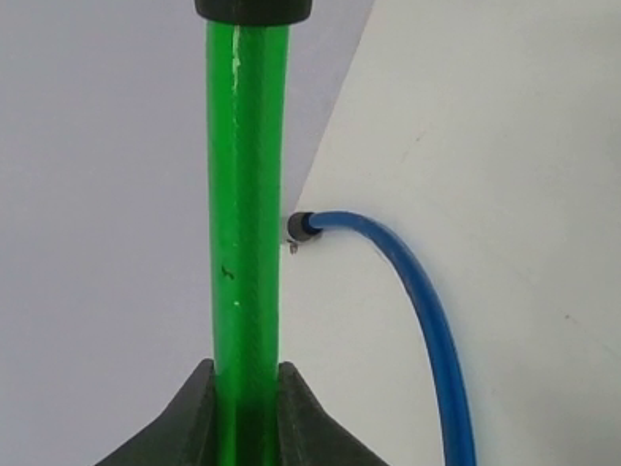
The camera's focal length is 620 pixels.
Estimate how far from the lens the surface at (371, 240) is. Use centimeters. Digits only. 39.7
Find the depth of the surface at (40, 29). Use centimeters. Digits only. 47.7
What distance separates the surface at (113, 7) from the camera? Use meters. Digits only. 0.485
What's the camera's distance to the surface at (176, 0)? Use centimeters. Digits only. 49.5
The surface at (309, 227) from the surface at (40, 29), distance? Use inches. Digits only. 10.2
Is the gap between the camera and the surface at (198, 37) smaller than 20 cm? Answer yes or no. No.
